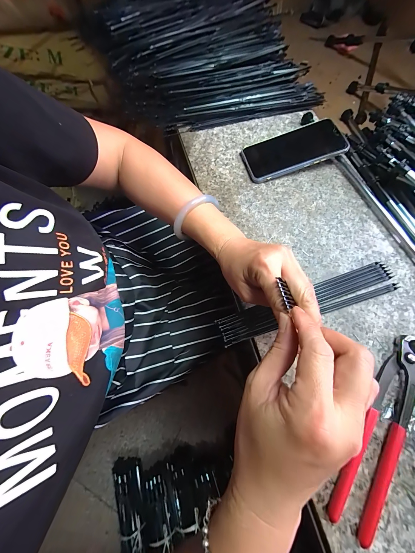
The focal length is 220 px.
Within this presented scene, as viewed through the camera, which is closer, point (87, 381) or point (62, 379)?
point (62, 379)

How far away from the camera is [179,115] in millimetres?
386

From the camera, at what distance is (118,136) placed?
0.866 feet

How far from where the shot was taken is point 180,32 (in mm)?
397

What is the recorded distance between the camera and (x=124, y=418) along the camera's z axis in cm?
98.4

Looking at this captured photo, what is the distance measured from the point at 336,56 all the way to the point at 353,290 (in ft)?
2.023

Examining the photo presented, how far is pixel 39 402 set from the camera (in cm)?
17.3

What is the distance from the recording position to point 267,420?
0.138 m

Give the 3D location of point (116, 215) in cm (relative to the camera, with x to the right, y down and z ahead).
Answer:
(-18.6, -13.2, 45.4)

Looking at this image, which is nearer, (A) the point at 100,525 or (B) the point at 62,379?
(B) the point at 62,379

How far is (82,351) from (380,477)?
12.34 inches

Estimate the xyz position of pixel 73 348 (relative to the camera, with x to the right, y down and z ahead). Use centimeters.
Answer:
(-11.4, 5.9, 20.3)

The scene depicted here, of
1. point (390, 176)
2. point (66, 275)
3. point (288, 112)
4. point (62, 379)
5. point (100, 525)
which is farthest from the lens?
point (100, 525)

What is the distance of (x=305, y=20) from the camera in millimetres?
520

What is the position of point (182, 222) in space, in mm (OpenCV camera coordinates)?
(-29, -70, 272)

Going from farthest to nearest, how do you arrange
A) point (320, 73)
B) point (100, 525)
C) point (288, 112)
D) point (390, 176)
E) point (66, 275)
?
point (100, 525) > point (320, 73) > point (288, 112) > point (390, 176) > point (66, 275)

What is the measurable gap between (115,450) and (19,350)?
1.026m

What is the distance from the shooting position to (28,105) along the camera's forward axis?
178 millimetres

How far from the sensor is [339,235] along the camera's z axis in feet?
1.030

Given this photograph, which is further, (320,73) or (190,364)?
(320,73)

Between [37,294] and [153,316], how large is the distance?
0.225m

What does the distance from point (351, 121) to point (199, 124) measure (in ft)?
0.985

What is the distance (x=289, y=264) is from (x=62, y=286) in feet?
0.675
